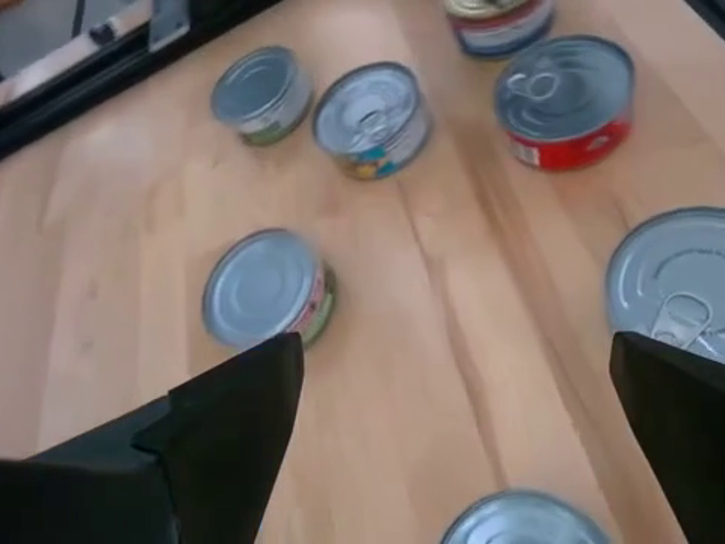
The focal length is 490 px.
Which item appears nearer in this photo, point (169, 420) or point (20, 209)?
point (169, 420)

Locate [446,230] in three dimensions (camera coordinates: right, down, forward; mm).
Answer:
(56, -27, 321)

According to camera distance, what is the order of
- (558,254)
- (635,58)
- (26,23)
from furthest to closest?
(26,23) > (635,58) > (558,254)

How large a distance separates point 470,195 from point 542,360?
0.122 metres

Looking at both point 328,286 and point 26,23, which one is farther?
point 26,23

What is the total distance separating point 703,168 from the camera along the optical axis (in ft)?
0.863

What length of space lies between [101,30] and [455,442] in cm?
67.8

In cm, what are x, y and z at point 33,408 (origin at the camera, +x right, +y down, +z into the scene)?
(-26.2, 11.0, 41.6)

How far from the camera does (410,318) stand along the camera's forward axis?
0.304 meters

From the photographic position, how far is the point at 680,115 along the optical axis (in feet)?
0.929

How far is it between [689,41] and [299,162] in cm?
29.5

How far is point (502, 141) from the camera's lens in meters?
0.333

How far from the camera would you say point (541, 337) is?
0.263 meters

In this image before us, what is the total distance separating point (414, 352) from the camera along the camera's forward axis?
29.3 cm

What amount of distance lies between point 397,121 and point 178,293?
21.8 cm

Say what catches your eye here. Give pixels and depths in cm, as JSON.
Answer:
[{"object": "tin", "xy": [520, 519], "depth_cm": 20.3}]

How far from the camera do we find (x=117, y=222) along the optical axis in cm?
48.0

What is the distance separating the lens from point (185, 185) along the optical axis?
463 mm
